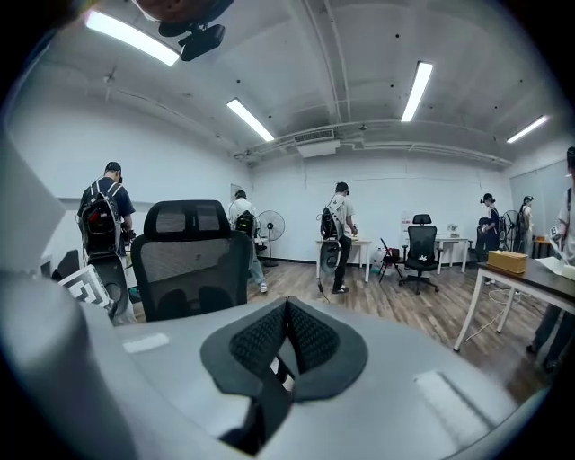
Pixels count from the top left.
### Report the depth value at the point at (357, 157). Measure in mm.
3001 mm.

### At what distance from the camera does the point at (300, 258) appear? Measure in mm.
3647 mm.

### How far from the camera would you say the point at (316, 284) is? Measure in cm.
227.5 cm.

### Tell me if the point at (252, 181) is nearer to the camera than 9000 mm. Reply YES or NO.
YES.

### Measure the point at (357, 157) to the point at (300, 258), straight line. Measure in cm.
304.2 cm.

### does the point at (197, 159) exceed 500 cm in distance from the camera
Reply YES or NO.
NO.

